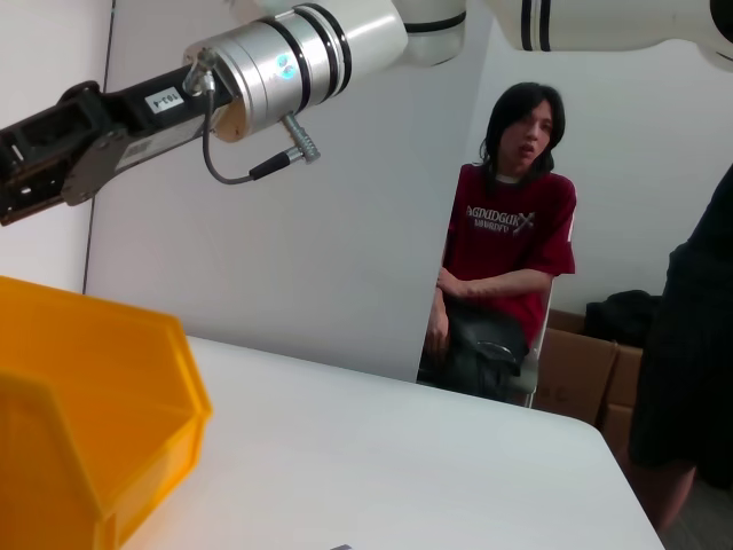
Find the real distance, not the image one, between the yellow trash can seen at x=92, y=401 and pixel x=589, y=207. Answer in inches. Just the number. 104
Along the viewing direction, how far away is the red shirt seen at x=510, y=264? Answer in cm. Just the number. 213
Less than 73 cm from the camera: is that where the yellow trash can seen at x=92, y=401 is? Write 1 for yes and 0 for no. 1
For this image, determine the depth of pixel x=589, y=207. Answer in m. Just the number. 2.84
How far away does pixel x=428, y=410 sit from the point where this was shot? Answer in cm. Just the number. 71
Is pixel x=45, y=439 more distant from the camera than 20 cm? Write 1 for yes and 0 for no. 1
